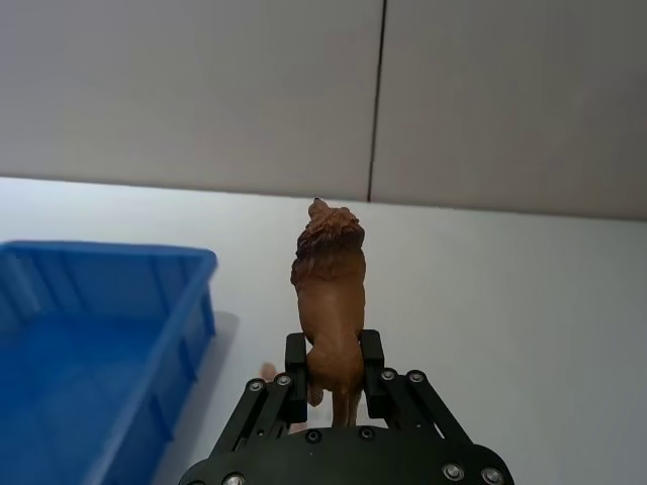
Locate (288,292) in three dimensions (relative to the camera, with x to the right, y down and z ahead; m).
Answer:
(-0.032, 0.048, 0.382)

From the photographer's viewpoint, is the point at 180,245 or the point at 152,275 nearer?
the point at 152,275

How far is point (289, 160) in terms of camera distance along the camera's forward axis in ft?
1.735

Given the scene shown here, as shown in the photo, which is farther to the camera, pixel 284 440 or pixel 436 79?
pixel 436 79

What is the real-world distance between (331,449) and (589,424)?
25.5cm

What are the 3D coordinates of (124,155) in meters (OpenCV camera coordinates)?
(-0.276, -0.123, 0.553)

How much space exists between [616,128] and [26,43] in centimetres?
70.8

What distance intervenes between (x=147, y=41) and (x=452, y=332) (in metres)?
0.469

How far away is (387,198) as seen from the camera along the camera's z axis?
0.541 meters

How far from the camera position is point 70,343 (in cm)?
31.7

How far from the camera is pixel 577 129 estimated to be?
45.7 centimetres

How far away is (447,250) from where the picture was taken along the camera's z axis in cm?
44.6

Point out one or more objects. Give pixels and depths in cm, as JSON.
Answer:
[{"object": "brown doll", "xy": [329, 284], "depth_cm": 16.6}]

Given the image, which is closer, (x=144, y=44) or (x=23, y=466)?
(x=23, y=466)

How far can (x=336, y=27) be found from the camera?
439 millimetres

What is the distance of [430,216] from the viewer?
0.507 m

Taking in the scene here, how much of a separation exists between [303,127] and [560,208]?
347mm

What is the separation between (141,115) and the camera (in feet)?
1.704
